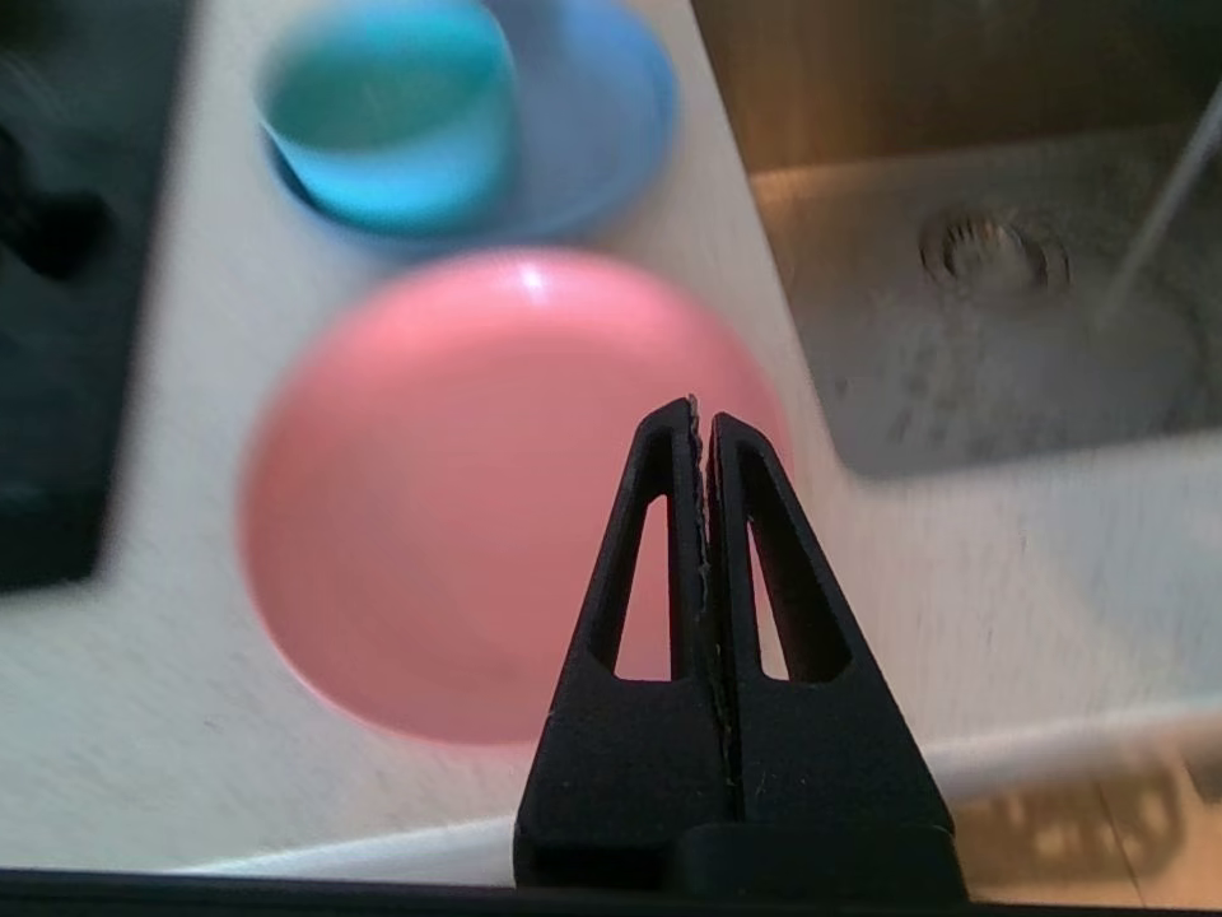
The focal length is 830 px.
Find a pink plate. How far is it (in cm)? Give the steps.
Location: (466, 399)
Endpoints: (303, 679), (656, 279)
Size in pixels = sqrt((656 - 303)^2 + (679 - 279)^2) = 533 px
True size ≈ 20.5 cm
Depth = focal length * true size / size in pixels = 830 * 20.5 / 533 = 31.9 cm
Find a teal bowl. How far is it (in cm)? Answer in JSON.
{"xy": [387, 78], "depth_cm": 41.6}
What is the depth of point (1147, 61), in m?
0.664
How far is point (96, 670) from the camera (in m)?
0.300
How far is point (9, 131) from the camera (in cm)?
43.7
